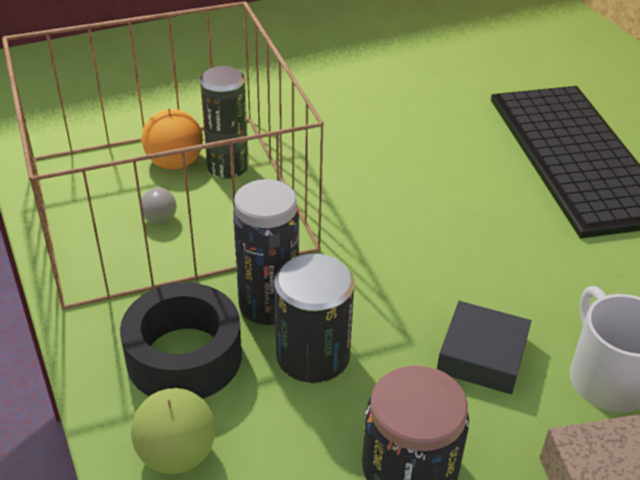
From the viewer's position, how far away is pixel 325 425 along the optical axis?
0.820 meters

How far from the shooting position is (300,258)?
32.65 inches

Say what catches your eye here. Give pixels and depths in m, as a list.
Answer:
- jar (263, 244): 0.833 m

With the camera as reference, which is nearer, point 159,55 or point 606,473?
point 606,473

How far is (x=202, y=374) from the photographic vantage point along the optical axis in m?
0.818

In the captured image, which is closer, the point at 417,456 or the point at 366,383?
the point at 417,456

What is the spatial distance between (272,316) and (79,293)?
21.5 cm

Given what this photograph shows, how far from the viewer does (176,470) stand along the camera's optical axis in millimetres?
751

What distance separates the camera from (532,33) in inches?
54.98

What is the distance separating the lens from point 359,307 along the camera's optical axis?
93.6 centimetres

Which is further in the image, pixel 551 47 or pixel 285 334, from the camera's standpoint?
pixel 551 47

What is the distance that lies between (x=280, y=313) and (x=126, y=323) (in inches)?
6.08

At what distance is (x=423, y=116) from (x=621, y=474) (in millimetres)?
613

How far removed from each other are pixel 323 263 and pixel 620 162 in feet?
1.613

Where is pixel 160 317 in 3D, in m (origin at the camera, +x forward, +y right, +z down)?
(0.883, -0.160, 0.078)

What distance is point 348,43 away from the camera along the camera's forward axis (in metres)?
1.362

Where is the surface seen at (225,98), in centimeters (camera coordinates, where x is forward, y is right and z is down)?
(101.7, -10.9, -16.3)

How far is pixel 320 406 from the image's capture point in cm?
83.7
